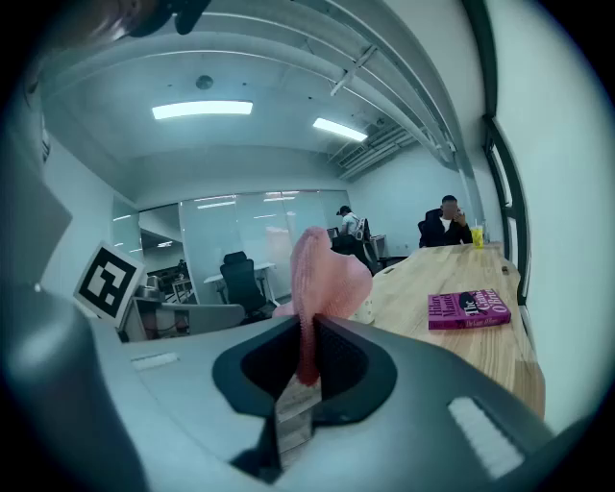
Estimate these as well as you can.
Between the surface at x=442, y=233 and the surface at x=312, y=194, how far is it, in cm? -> 312 centimetres
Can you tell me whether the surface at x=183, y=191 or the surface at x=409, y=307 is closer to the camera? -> the surface at x=409, y=307
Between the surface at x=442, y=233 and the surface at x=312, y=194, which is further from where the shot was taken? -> the surface at x=312, y=194
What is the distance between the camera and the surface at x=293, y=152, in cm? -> 351 centimetres
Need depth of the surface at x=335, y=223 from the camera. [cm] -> 405 centimetres
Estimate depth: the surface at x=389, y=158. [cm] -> 312 centimetres
